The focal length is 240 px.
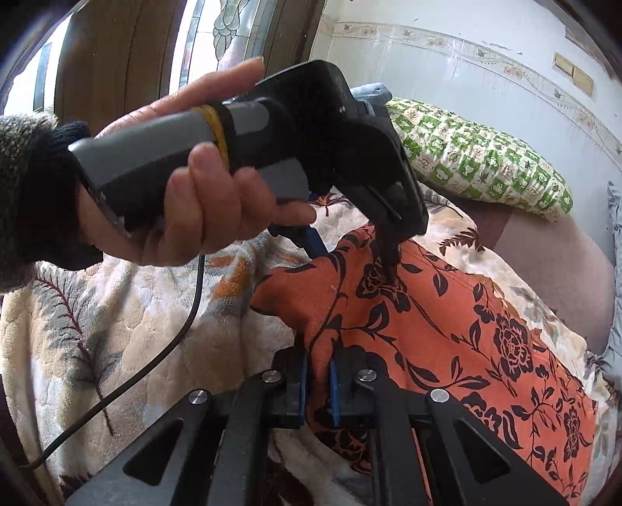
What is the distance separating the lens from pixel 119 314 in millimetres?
129

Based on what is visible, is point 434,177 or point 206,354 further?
point 434,177

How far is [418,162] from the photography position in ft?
1.284

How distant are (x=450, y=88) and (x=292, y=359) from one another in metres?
0.945

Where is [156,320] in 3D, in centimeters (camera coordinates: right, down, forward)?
(-11.1, 3.8, 13.8)

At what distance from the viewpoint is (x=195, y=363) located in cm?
12.6

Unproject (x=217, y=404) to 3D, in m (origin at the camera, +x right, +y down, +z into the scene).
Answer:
(-0.033, 0.046, 0.066)

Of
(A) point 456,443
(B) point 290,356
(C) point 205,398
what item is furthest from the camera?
(B) point 290,356

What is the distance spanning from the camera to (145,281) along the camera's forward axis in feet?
0.514

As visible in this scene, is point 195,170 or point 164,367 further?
point 164,367

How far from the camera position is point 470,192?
0.375 metres

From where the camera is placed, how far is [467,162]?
1.142ft

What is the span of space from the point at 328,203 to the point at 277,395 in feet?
0.981

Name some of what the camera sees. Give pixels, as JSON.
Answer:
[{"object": "garment", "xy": [446, 327]}, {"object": "black cable", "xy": [166, 353]}]

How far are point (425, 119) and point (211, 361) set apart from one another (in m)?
0.521

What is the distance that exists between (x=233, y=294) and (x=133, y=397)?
108 mm

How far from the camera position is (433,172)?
1.269 ft

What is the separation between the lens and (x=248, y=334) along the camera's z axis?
0.516ft
